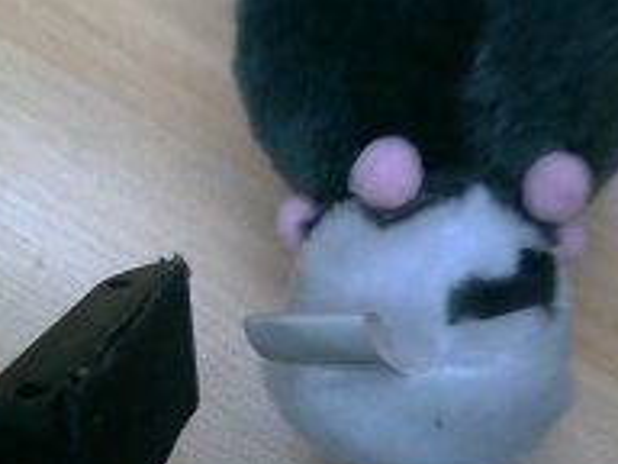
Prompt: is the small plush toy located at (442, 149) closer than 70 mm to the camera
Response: nope

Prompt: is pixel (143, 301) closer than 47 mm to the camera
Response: nope

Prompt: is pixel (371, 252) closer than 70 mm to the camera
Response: nope

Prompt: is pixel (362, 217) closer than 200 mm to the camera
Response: yep

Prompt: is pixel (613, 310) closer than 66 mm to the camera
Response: nope

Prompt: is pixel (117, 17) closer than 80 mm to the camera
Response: nope

